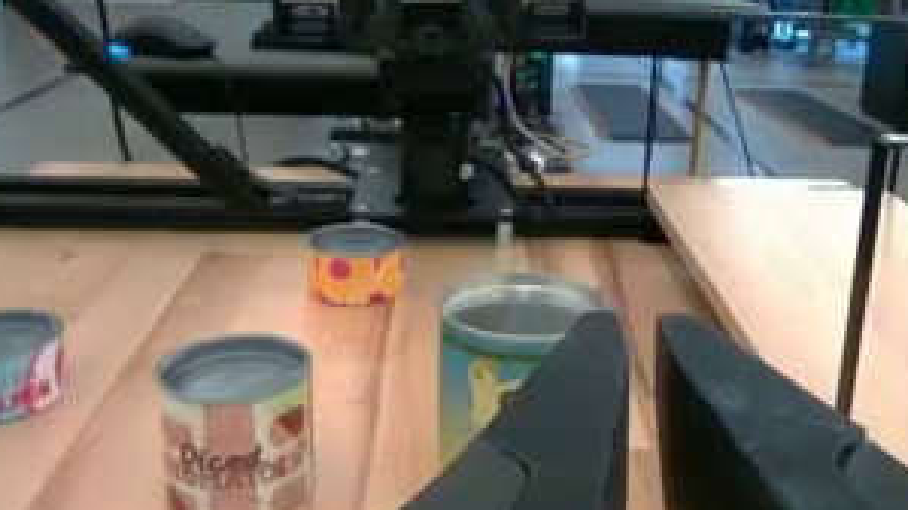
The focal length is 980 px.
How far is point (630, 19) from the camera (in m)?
1.127
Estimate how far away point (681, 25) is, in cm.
114.2
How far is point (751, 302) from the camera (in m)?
0.549
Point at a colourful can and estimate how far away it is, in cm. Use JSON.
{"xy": [238, 432], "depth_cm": 39.2}
